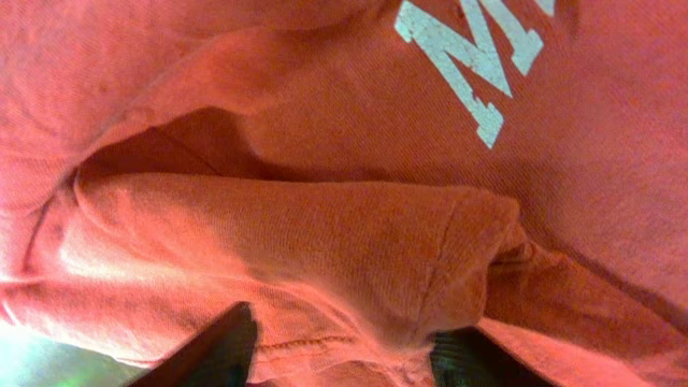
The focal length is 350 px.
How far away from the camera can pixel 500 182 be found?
0.092 metres

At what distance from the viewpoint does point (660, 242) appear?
0.080 m

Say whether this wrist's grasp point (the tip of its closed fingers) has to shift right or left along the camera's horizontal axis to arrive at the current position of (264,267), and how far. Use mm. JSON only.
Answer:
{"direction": "left", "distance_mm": 20}

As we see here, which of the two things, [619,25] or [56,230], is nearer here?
[619,25]

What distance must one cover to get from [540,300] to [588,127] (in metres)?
0.044

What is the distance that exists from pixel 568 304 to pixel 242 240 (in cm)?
8.4

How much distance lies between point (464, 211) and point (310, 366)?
82 millimetres

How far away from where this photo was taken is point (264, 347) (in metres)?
0.121

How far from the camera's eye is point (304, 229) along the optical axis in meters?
0.089

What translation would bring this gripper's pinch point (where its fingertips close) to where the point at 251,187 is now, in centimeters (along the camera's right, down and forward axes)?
(-2.5, -3.6, 0.3)

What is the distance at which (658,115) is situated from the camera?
0.076 metres

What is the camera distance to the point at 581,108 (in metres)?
0.083

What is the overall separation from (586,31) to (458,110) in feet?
0.106

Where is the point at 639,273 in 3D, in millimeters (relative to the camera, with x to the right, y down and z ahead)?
(72, 20, 83)

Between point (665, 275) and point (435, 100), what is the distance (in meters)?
0.068

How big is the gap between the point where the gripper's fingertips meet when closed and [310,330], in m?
0.024

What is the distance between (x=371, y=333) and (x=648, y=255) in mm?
69

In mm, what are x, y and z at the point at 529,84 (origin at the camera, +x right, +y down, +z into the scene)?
(47, -27, 87)

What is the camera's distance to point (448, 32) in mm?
89

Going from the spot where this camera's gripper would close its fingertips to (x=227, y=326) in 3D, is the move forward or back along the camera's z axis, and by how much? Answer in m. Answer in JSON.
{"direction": "back", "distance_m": 0.019}

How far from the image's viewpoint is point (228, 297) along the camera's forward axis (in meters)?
0.124

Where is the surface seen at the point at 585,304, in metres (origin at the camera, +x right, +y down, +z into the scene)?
(0.060, 0.027, 0.085)

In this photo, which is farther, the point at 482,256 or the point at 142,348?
the point at 142,348

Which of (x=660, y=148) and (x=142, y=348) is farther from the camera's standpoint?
(x=142, y=348)

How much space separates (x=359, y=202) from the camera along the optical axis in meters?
0.089
